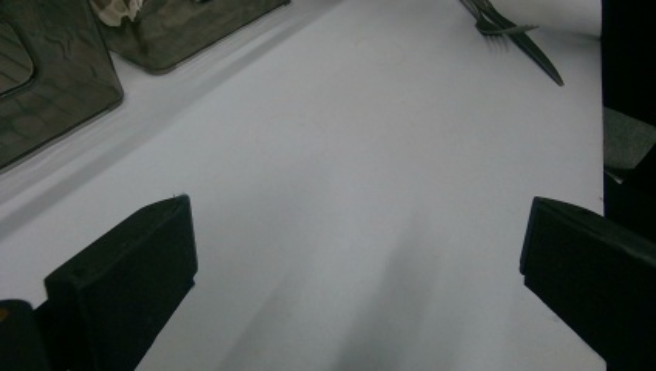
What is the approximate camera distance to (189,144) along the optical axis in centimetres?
17.6

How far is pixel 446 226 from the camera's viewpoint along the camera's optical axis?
168 millimetres

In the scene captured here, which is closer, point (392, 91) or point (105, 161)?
point (105, 161)

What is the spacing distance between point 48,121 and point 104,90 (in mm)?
30

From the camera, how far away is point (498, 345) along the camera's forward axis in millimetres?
136

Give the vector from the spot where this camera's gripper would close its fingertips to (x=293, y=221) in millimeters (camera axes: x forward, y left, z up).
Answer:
(43, 26, -9)

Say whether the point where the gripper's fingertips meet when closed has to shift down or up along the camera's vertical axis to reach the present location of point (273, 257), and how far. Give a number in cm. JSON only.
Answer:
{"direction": "down", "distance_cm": 2.3}

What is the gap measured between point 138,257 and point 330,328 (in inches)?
3.49

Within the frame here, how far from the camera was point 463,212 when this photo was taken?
17.5 cm

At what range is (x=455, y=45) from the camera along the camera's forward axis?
0.284m

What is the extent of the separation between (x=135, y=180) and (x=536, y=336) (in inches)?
7.52

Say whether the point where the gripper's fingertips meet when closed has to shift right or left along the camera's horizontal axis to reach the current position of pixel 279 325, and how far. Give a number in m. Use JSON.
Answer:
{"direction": "left", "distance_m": 0.028}

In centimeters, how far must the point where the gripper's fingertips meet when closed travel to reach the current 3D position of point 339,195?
5.7

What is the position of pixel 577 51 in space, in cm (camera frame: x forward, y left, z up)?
(31.1, -23.3, 12.5)

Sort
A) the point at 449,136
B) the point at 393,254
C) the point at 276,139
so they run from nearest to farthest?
the point at 393,254
the point at 276,139
the point at 449,136

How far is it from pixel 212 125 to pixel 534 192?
186mm

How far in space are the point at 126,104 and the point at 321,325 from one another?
159mm

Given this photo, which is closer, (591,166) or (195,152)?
(195,152)

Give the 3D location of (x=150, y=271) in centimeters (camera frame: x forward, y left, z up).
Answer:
(6.5, 3.5, -1.7)

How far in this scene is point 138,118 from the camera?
182 mm

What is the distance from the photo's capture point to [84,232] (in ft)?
0.456

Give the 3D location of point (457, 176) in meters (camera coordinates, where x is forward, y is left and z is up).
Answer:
(0.190, -0.073, 0.005)

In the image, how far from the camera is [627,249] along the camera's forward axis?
6.2cm

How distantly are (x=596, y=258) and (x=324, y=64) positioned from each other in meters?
0.207

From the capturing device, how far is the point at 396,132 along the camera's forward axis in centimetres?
20.6

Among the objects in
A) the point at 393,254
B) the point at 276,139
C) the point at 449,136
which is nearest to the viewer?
the point at 393,254
